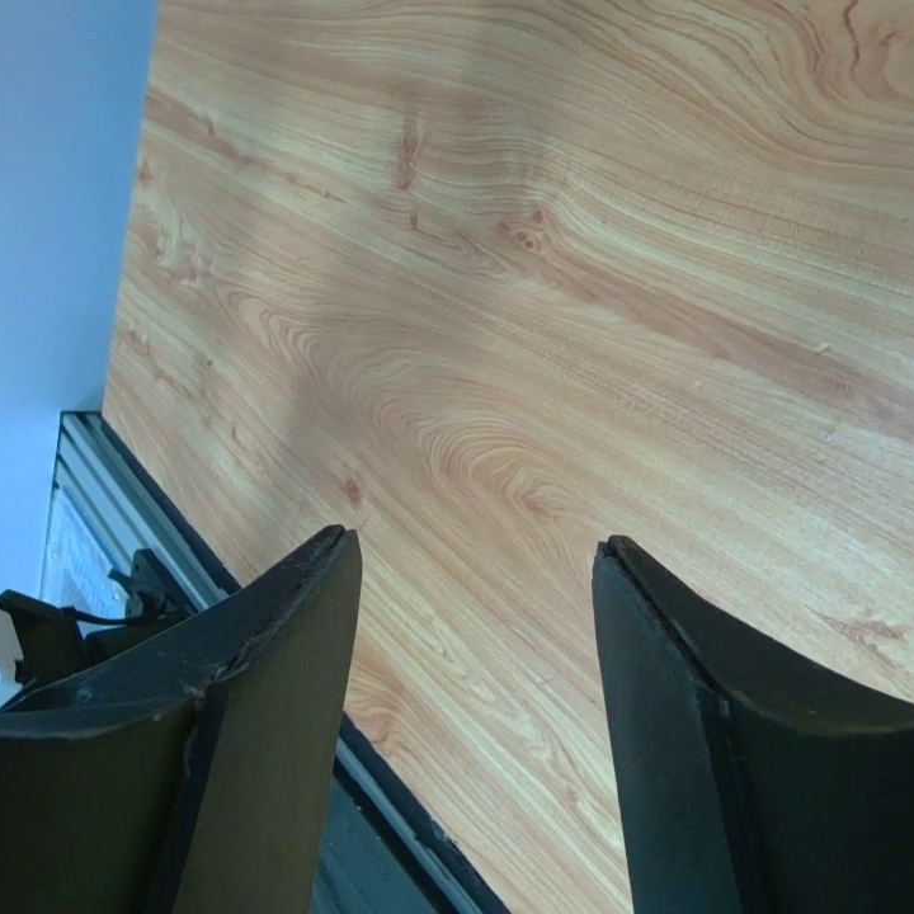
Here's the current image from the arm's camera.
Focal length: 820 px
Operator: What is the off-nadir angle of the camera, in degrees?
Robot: 48
